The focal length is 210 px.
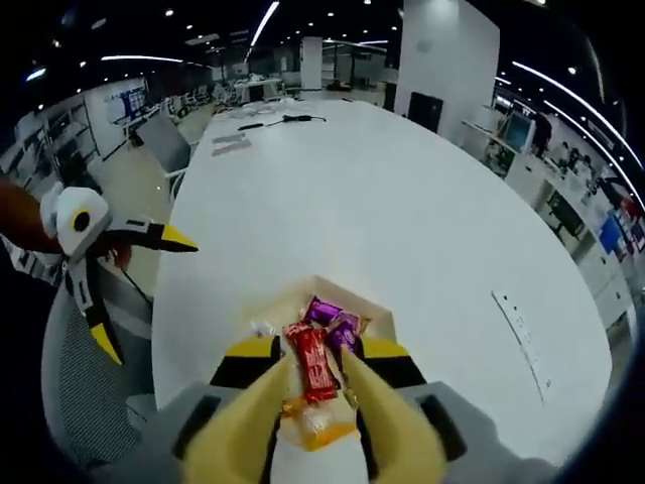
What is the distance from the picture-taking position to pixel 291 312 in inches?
10.78

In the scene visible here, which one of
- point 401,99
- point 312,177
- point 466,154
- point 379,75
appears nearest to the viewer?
point 312,177

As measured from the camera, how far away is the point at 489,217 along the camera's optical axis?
44.5 cm

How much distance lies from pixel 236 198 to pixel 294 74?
6180mm

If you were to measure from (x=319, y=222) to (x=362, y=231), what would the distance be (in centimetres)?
8.1

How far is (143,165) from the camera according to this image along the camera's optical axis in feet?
7.774

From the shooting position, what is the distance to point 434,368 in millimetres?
219

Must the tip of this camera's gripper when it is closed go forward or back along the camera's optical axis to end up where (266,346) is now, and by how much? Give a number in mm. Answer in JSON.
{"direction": "back", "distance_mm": 38}

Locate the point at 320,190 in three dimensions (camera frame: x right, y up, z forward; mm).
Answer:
(4, 125, 475)

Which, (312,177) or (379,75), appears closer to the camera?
(312,177)

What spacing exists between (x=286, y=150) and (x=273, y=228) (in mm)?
366

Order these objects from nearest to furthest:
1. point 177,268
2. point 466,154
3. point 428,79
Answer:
point 177,268, point 466,154, point 428,79

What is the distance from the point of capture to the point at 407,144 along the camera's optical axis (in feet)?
2.406

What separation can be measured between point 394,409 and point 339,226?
36.0 cm

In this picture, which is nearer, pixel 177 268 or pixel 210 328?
pixel 210 328

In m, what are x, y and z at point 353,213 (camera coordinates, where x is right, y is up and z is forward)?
(0.069, 0.064, 0.423)

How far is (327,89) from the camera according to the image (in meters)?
5.121

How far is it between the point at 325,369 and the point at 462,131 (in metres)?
3.035

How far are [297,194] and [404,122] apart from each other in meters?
0.980

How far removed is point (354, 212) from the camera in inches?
16.73

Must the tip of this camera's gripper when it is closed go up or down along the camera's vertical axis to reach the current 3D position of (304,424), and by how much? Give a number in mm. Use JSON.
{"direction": "down", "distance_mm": 127}

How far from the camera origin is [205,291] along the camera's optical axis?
0.292m

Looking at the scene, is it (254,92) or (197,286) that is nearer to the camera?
(197,286)

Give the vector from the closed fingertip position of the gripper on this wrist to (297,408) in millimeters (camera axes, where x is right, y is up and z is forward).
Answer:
(-34, -121, 50)

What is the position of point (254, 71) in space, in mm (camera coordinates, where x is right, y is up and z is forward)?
(-1842, 4954, 4344)

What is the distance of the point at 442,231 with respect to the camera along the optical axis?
1.300ft

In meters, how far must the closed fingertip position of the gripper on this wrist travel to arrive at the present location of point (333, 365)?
0.130
